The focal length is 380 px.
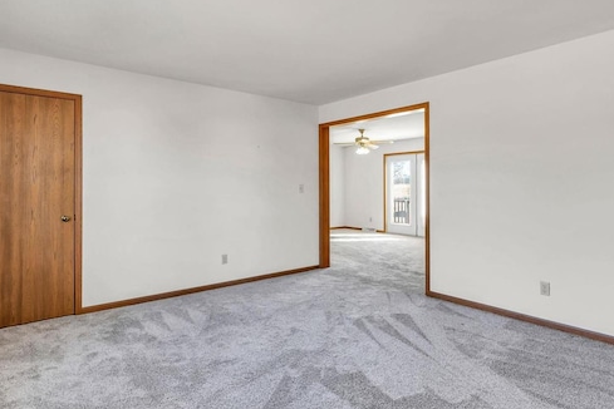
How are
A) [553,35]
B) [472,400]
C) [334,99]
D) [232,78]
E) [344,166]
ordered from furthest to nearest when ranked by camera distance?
[344,166]
[334,99]
[232,78]
[553,35]
[472,400]

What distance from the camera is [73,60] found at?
3610mm

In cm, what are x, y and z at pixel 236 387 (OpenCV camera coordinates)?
(-42, 110, 241)

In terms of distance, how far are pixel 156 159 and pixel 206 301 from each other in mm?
1617

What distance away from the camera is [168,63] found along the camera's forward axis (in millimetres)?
3658

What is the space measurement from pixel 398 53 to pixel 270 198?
8.52ft

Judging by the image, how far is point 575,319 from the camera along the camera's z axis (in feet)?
10.5

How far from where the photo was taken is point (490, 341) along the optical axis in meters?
3.06

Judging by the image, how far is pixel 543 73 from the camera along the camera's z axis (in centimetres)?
329

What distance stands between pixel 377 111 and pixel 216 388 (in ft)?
11.9

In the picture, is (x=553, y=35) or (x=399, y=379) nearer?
(x=399, y=379)

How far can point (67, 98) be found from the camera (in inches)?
142

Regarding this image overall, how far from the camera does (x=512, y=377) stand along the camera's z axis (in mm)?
2513

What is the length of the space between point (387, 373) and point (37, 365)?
2.36 m

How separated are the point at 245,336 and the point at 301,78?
2.68m

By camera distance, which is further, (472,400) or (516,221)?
(516,221)

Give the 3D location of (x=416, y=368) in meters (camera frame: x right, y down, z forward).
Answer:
(0.73, 1.09, 2.63)

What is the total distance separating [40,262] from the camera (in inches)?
141

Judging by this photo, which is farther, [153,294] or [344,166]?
[344,166]

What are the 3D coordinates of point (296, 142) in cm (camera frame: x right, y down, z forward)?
(-14, -89, 543)

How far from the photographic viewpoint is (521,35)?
2.98m

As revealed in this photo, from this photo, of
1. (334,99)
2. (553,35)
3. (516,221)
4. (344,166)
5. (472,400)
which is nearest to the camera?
(472,400)

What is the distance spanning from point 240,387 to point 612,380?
232 centimetres
